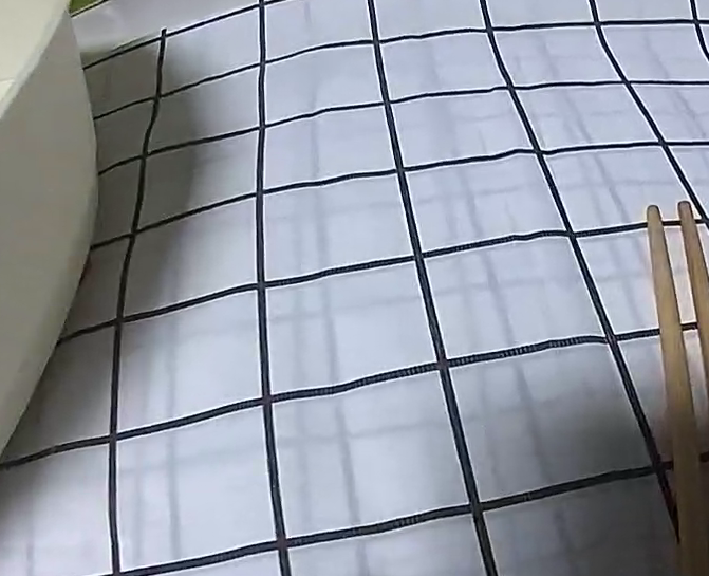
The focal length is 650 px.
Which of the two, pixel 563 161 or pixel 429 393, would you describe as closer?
pixel 429 393

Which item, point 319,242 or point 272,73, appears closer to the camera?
point 319,242

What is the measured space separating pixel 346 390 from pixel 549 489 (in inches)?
2.29

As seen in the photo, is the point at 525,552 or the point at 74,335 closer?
the point at 525,552

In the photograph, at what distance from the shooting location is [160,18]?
33.7 centimetres

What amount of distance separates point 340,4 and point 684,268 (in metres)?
0.185

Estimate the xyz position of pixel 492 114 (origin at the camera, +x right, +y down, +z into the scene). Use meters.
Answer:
(0.047, -0.065, 0.229)

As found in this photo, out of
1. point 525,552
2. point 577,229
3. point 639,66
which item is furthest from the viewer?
point 639,66

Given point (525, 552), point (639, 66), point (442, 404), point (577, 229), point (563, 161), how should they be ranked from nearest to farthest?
point (525, 552) → point (442, 404) → point (577, 229) → point (563, 161) → point (639, 66)

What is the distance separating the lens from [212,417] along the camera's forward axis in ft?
0.555

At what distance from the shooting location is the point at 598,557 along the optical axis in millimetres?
130

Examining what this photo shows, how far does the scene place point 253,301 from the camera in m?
0.191

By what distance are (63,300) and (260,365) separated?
0.068 metres

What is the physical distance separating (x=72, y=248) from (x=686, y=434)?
0.183 metres

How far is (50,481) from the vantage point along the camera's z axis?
0.546 feet

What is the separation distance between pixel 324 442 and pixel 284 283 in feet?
0.175

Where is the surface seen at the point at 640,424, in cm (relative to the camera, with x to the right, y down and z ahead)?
(7.1, 3.3, 14.8)

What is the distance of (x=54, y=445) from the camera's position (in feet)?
0.568

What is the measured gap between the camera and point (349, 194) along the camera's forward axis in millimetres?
212

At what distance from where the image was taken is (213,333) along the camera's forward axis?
0.186 m

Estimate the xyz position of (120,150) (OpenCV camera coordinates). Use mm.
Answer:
(-97, -59, 250)

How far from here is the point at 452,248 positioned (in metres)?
0.192

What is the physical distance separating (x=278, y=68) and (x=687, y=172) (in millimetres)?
164
